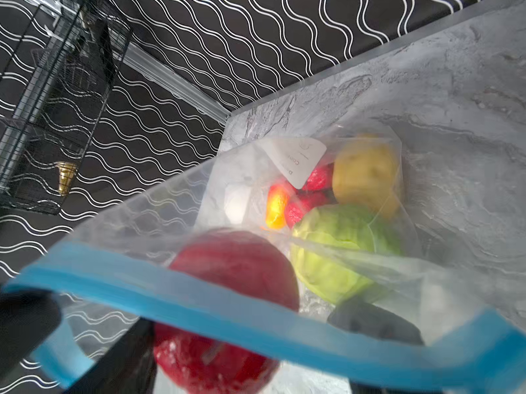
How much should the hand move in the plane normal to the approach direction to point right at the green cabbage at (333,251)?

Right 6.9 cm, down 3.8 cm.

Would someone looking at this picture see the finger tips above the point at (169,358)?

Yes.

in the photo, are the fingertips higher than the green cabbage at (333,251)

No.

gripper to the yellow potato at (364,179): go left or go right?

Right.

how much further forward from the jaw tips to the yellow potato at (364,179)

14.0 cm.

